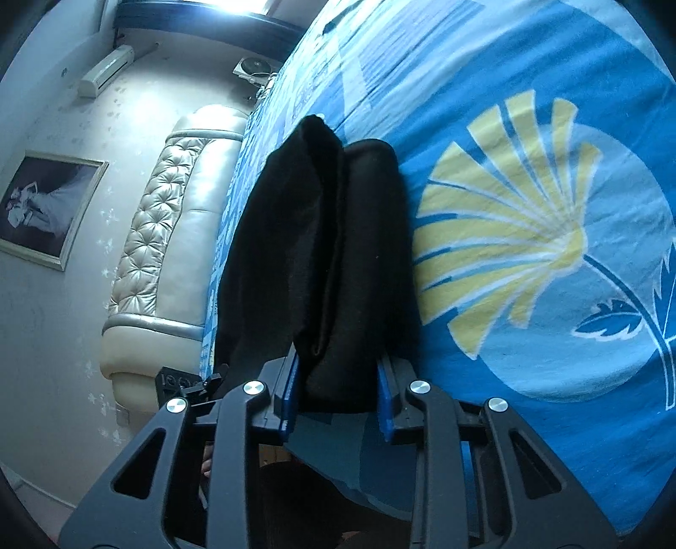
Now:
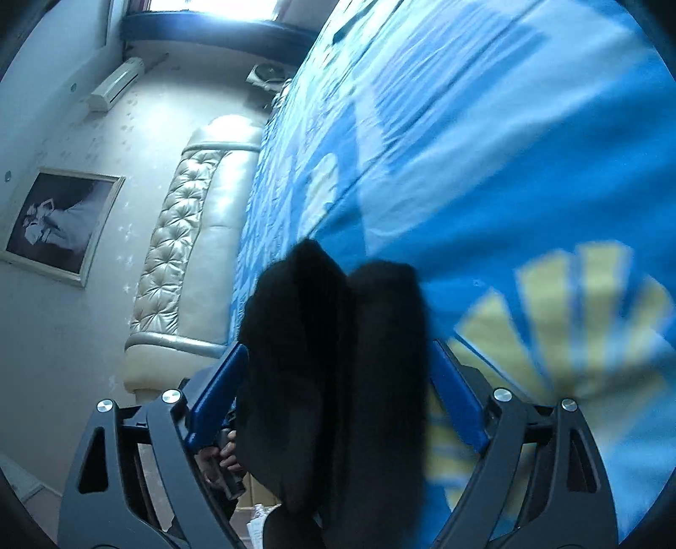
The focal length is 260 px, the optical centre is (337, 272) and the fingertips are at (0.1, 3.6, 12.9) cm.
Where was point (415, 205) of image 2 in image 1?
[391, 118]
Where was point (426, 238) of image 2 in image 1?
[399, 134]
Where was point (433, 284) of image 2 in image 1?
[406, 162]
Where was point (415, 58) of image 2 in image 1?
[394, 33]
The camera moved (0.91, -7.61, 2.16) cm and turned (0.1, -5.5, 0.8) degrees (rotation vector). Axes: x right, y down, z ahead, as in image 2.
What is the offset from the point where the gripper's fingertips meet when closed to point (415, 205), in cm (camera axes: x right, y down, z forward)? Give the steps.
Match in image 1: (391, 118)
Lens distortion: too large to triangulate
Estimated depth ~ 13.9 cm
Right of the camera ~ 4.4 cm
Down from the camera ~ -3.8 cm
From the fingertips = (right, down, depth) - fingertips = (4.4, -3.8, 13.9) - (0.1, 3.6, 12.9) = (4.3, -7.4, 1.0) cm
Between the fingers? no
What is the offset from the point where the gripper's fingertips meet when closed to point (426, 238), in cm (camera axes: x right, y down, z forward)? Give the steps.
Match in image 1: (399, 134)
Lens distortion: too large to triangulate
Estimated depth ~ 12.8 cm
Right of the camera ~ 4.6 cm
Down from the camera ~ -1.7 cm
From the fingertips = (right, down, depth) - fingertips = (4.6, -1.7, 12.8) - (0.1, 3.6, 12.9) = (4.5, -5.3, -0.1) cm
Between the fingers? no
